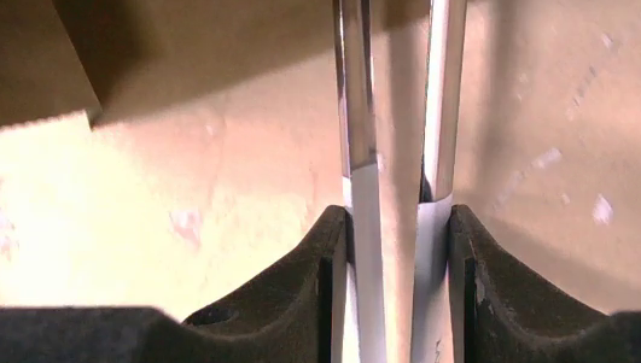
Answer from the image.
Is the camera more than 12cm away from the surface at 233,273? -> yes
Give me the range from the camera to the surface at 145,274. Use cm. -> Somewhere near 23.2cm.
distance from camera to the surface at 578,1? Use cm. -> 13.1cm from the camera.
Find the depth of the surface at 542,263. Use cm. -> Close to 15.4cm.
